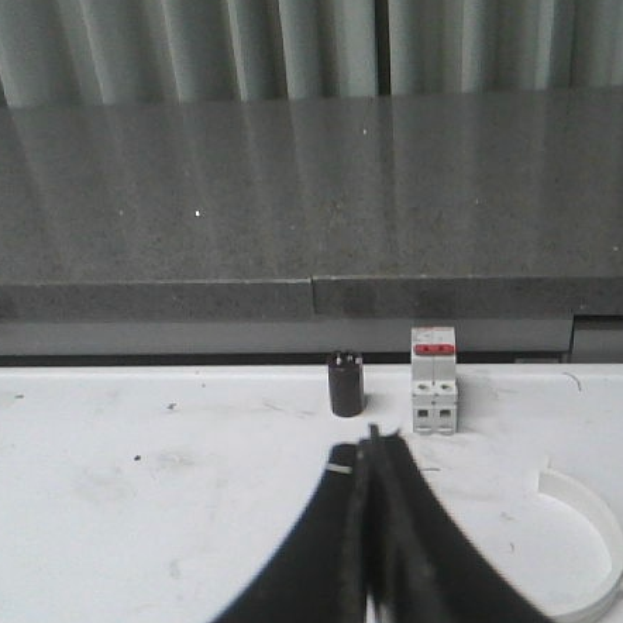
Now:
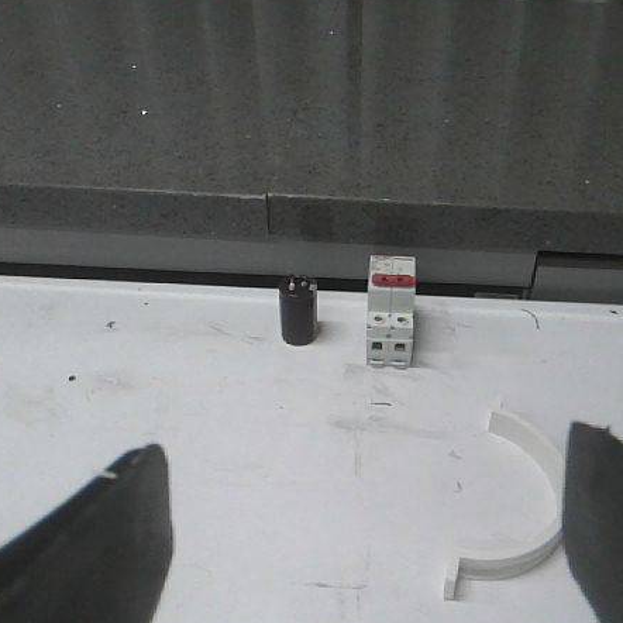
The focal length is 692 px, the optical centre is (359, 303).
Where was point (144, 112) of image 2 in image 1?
[198, 212]
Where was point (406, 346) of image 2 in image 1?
[451, 412]
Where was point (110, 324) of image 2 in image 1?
[171, 406]
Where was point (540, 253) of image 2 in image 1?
[576, 317]
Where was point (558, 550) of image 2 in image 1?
[615, 606]
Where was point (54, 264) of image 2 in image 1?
[118, 354]
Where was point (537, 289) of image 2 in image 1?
[576, 352]
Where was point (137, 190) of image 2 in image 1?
[194, 281]
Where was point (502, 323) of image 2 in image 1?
[544, 387]
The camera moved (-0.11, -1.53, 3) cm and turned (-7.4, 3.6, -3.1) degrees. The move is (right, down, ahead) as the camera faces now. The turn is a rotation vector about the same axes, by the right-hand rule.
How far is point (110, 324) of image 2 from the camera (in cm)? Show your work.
In image 1: (171, 406)
Lens distortion: small
With the camera's turn undone = (171, 406) rotated by (7.4, -3.6, 3.1) degrees = (123, 305)
Parallax in y = 305 - 324 = -19 px
Pixels from centre = 305 - 303 = 2 px
Depth = (focal length * move down - pixels from centre * move ahead) / parallax = (692 * (-1.53) - 2 * 3) / (-19) = (-1058.76 - 6) / (-19) = -1064.76 / (-19) = 56.0 cm
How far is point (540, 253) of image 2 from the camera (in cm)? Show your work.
In image 1: (576, 317)
Lens distortion: small
With the camera's turn undone = (576, 317) rotated by (7.4, -3.6, 3.1) degrees = (531, 238)
Parallax in y = 238 - 253 = -15 px
Pixels from centre = 238 - 303 = -65 px
Depth = (focal length * move down - pixels from centre * move ahead) / parallax = (692 * (-1.53) - (-65) * 3) / (-15) = (-1058.76 - (-195)) / (-15) = -863.76 / (-15) = 57.6 cm
